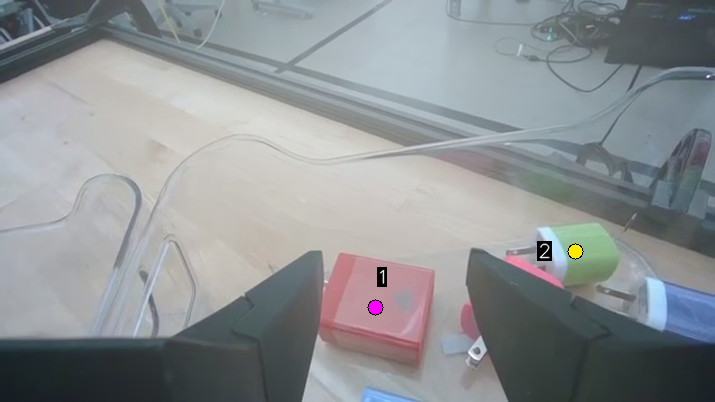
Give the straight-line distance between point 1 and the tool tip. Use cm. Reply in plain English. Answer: Right now, point 1 is 8.2 centimeters from the gripper tips.
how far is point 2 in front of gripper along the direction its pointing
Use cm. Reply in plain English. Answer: Point 2 lies ahead of the gripper tips, along the gripper axis, by 6.6 centimeters.
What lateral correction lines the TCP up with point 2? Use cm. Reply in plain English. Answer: The off-center distance of point 2 from the gripper centerline is 9.9 centimeters right.
